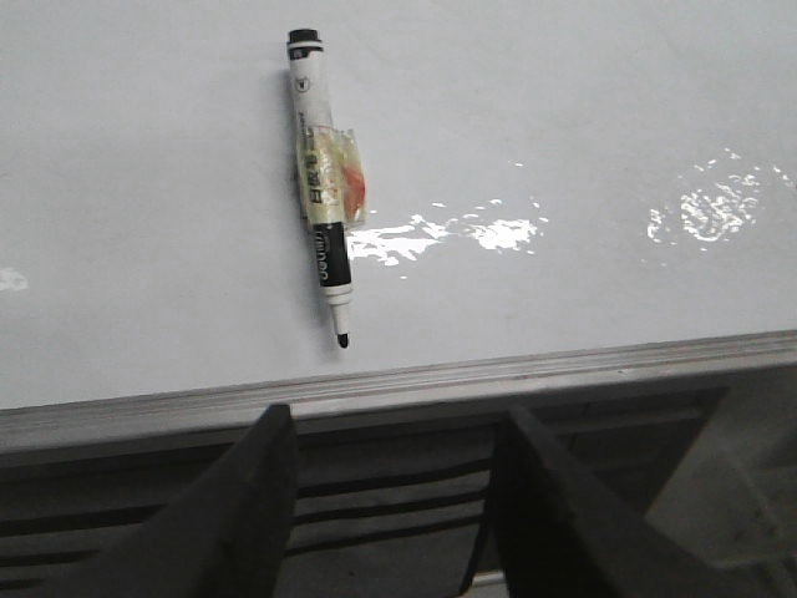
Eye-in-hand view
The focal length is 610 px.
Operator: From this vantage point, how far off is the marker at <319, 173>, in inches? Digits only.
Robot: 10.2
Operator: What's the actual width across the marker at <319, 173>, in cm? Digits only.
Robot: 1.8
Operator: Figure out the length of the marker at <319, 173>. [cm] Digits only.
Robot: 13.5
